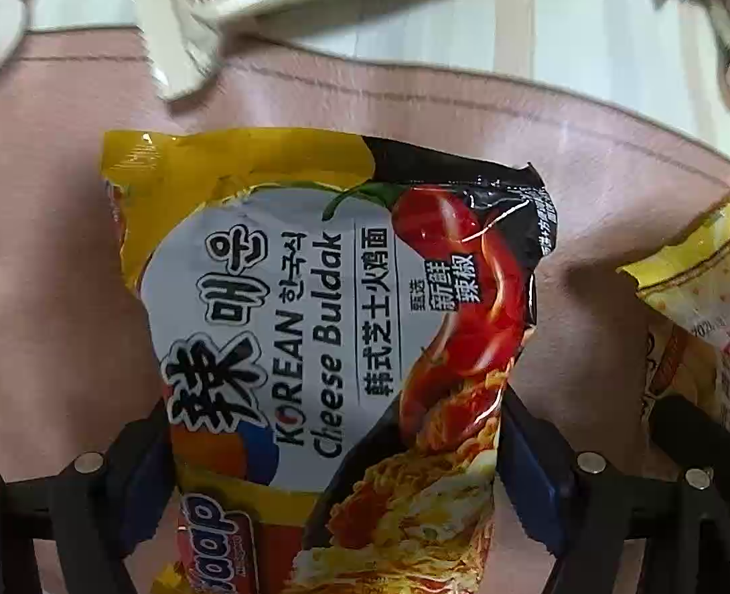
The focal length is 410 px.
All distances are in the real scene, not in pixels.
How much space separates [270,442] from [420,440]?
0.03 meters

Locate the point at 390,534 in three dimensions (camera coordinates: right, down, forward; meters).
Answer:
(0.006, 0.052, 0.079)

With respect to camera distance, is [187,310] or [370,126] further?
[370,126]

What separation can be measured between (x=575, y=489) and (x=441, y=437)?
3.2 cm

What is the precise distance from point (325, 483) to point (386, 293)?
0.04 meters

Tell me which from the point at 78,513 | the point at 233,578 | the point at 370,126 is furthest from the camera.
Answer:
the point at 370,126

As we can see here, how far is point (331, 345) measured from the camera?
0.08 metres

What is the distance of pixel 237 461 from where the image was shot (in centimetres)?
7.6

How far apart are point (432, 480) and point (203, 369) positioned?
2.05 inches

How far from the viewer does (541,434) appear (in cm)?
8.5

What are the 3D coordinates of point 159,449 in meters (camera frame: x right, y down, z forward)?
(-0.045, 0.035, 0.077)

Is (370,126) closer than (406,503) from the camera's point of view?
No

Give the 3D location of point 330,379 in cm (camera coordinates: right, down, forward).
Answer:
(-0.6, 1.6, 7.6)

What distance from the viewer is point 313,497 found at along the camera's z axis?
77mm

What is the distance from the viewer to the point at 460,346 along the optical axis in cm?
7.8

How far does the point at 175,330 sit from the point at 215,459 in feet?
0.09

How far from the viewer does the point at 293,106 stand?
10.7 cm

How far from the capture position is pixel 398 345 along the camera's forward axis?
7.7 centimetres

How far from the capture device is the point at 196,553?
0.249ft

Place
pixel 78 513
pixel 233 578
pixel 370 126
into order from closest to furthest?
pixel 78 513, pixel 233 578, pixel 370 126

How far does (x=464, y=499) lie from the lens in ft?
0.26

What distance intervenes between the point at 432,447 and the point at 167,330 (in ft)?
0.19
